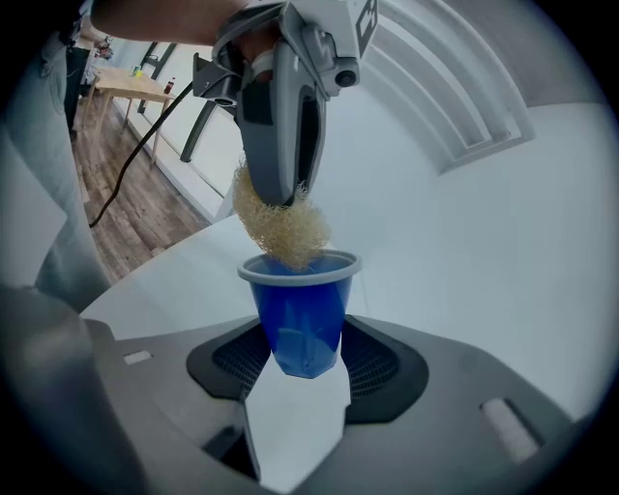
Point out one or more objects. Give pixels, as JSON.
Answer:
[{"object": "light wooden desk", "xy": [131, 85]}]

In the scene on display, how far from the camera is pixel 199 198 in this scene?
3.765ft

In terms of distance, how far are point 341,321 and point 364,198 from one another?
1.018 m

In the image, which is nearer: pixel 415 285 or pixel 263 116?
pixel 263 116

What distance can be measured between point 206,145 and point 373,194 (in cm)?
171.1

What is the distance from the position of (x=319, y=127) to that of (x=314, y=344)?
0.158 meters

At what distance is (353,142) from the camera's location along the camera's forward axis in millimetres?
816

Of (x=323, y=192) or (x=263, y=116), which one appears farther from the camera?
(x=323, y=192)

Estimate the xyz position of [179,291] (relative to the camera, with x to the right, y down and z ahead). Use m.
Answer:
(-0.207, 0.079, 0.183)

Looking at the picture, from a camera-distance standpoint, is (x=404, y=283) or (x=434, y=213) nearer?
(x=404, y=283)

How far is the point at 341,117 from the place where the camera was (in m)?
0.758

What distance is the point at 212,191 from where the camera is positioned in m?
1.291

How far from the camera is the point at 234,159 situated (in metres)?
1.194

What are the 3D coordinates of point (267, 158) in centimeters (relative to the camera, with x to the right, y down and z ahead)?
(-2.3, -4.8, 7.4)

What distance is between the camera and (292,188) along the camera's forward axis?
90 mm

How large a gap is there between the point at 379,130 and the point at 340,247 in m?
0.885

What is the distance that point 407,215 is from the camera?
80.8 centimetres

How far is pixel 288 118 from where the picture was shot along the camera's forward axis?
0.065 meters
